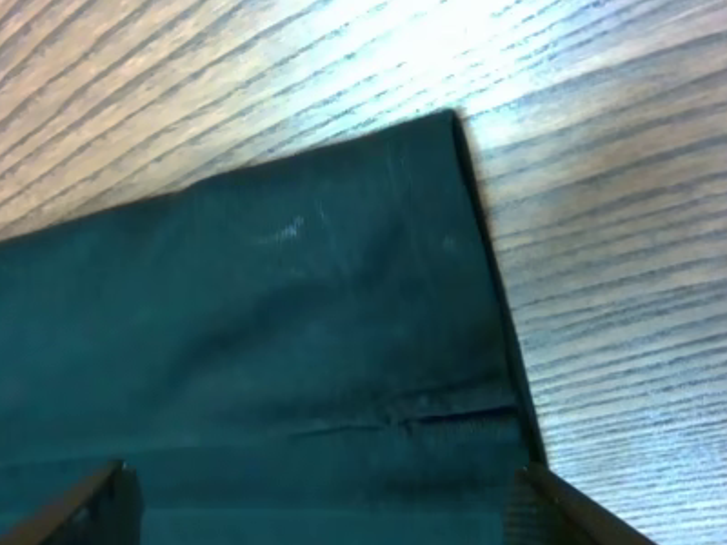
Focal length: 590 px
Operator: Is the distance from the camera to the surface at column 617, row 133 greater than the distance to the surface at column 366, row 398? Write 1 for yes and 0 for no.
Robot: 0
Operator: Who's farther from the camera here, the surface at column 451, row 15 or the surface at column 400, row 462?
Robot: The surface at column 400, row 462.
Operator: How far back from the lens is the surface at column 108, row 371? A rough figure will do.
Robot: 0.24 meters.
